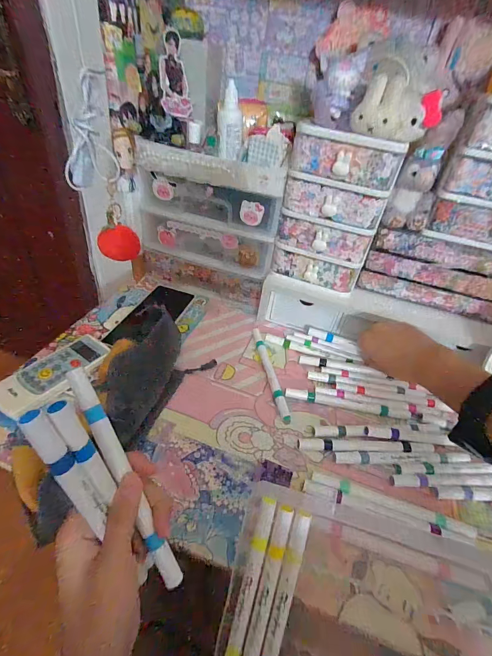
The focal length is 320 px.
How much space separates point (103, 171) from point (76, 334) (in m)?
0.238

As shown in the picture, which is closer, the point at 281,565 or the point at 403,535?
the point at 281,565

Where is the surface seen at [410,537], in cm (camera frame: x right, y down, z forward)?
(15.7, 19.9, 30.4)

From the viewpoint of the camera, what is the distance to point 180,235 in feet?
1.729

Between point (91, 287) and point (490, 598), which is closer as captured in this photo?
point (490, 598)

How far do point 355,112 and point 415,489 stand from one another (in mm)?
427

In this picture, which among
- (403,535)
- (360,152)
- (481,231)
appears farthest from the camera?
(481,231)

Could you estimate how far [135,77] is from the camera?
0.420 meters

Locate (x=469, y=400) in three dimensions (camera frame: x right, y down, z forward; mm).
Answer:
(206, 67, 295)

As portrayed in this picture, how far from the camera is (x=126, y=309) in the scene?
0.530 meters

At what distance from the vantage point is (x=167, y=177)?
473 millimetres

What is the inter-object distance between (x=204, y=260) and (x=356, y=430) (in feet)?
1.133

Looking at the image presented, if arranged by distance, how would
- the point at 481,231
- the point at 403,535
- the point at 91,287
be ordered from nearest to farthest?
the point at 403,535 < the point at 481,231 < the point at 91,287

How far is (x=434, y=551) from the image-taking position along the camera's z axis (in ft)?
0.976

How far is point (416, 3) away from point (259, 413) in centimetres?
55.6

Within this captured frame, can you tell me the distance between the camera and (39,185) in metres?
0.412

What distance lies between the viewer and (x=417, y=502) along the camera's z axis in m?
0.336

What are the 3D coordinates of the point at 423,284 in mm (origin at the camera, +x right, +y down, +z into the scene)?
(265, -65, 476)

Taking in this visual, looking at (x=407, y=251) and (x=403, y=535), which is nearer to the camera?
(x=403, y=535)

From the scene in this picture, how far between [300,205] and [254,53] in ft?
0.879

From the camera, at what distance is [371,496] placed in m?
0.331

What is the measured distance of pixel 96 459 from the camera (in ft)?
0.660

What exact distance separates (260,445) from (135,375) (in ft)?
0.583
